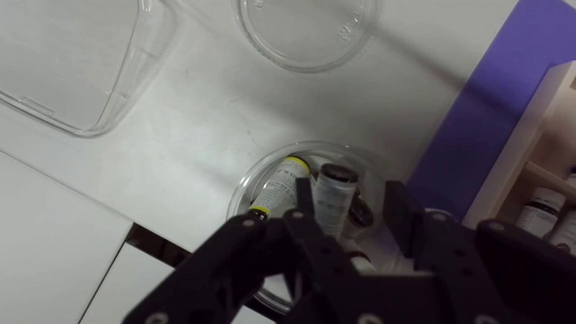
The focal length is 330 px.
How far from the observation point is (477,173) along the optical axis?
0.292 m

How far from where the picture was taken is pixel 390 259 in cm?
29.5

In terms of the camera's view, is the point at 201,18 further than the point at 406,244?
Yes

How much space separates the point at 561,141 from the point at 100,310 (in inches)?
16.87

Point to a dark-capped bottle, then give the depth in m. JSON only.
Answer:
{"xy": [335, 198], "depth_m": 0.199}

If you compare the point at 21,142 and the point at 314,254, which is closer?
the point at 314,254

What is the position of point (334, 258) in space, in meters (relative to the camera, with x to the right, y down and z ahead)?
(0.013, 0.027, 0.094)

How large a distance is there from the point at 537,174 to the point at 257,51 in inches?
9.89

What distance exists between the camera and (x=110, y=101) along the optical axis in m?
0.278

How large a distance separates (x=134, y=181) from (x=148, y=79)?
0.087m

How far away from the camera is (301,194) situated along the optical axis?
0.148 meters

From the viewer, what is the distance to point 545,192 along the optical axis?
0.905 ft

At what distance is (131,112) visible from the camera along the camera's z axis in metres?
0.279

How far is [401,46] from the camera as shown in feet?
0.930

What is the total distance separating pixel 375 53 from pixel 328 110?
6.3 centimetres

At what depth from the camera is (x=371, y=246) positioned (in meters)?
0.294

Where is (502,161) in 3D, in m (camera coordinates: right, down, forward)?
(0.181, -0.002, 0.281)

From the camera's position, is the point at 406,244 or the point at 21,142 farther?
the point at 21,142
